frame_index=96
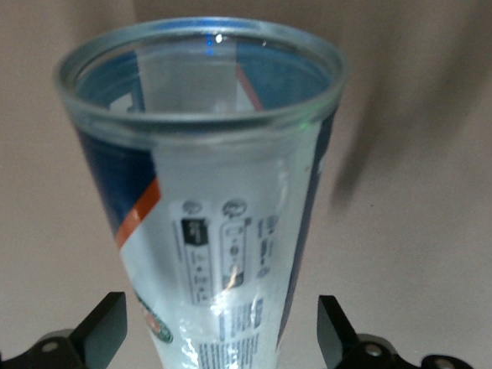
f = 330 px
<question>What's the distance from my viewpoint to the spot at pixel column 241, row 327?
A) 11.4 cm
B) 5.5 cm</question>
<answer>A) 11.4 cm</answer>
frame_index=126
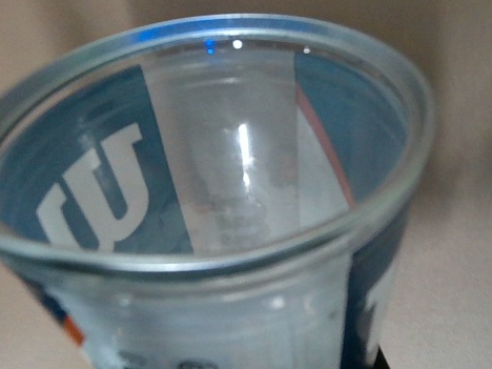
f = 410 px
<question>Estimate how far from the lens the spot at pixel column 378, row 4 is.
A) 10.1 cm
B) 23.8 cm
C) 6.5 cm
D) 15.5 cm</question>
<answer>A) 10.1 cm</answer>
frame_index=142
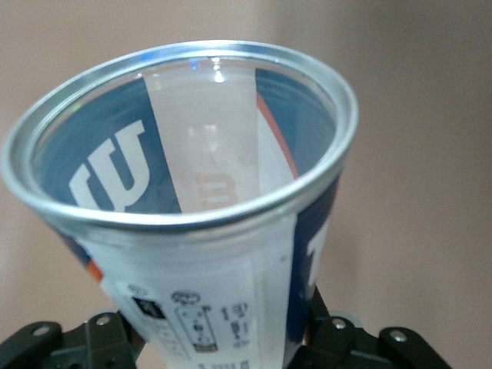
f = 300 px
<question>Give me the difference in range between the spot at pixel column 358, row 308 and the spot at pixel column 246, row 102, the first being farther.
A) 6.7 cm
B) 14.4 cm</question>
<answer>B) 14.4 cm</answer>
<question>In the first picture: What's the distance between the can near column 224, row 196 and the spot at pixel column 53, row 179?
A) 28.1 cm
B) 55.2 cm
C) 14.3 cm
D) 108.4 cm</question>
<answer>C) 14.3 cm</answer>
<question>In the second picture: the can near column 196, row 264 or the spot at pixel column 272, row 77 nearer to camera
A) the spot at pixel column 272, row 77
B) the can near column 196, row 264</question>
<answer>B) the can near column 196, row 264</answer>
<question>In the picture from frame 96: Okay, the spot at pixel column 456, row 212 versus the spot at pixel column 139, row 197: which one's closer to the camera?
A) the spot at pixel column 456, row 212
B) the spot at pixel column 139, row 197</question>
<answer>B) the spot at pixel column 139, row 197</answer>
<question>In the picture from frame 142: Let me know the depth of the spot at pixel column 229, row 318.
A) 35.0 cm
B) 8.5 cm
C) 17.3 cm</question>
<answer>B) 8.5 cm</answer>
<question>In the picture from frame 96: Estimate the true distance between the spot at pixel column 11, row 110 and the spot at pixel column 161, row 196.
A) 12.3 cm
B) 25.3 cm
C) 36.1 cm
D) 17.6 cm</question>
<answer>A) 12.3 cm</answer>
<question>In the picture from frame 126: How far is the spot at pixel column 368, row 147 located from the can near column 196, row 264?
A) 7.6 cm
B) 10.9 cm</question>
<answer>A) 7.6 cm</answer>
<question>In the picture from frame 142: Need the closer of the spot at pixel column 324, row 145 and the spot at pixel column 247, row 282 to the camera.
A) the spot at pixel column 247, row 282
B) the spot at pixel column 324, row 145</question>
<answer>A) the spot at pixel column 247, row 282</answer>
